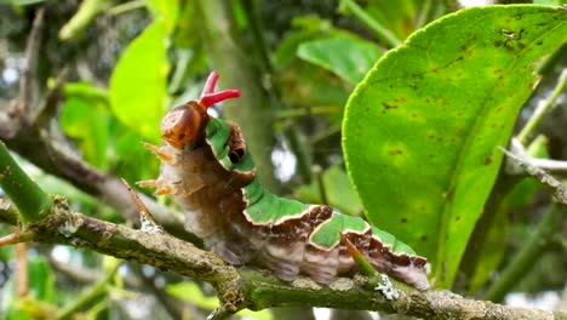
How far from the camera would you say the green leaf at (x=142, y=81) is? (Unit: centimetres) 42.5 cm
